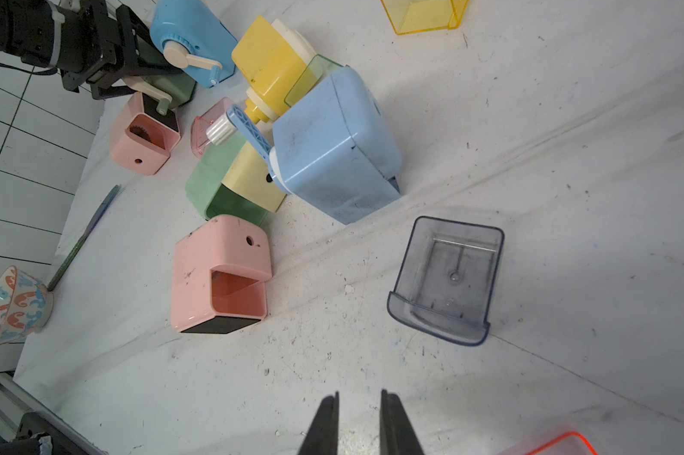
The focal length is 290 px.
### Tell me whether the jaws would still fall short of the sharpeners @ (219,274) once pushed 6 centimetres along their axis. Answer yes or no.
yes

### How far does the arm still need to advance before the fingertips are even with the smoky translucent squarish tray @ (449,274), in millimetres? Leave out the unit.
96

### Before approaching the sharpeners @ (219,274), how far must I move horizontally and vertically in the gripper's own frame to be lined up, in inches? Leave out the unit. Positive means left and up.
4.3, -1.2

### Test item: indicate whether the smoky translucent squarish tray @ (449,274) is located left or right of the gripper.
right

